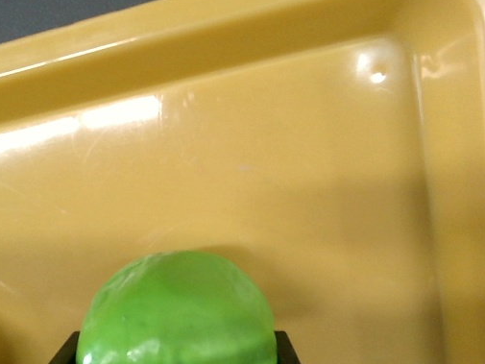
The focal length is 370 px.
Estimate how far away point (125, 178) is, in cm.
17.6
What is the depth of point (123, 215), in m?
0.180
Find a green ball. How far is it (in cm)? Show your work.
Location: (178, 348)
Endpoints: (77, 350), (276, 350)
Size in pixels = 276 - 77 = 199 px
Actual size ≈ 6.8 cm
Distance from the camera = focal length × actual size / size in pixels = 370 × 6.8 / 199 = 12.6 cm
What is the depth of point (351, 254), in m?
0.169
